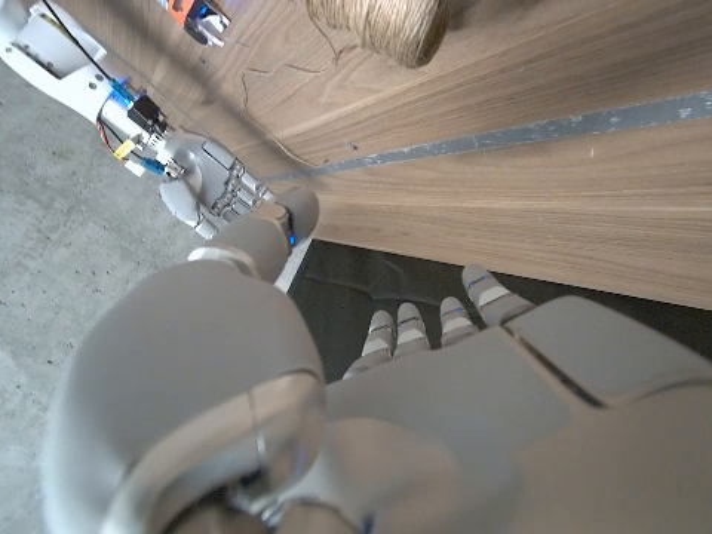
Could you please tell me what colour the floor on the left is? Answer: Grey
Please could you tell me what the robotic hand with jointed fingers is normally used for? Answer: Grasping and handling objects
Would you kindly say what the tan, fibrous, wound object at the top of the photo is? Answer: It is a spool of twine.
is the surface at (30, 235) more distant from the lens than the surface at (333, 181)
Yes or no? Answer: yes
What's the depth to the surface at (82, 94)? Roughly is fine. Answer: 428 mm
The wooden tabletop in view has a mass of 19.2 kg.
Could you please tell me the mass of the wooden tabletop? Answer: 19.2 kg
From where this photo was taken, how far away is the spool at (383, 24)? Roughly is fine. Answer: 200 mm
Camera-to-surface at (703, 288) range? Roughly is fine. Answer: 335 mm
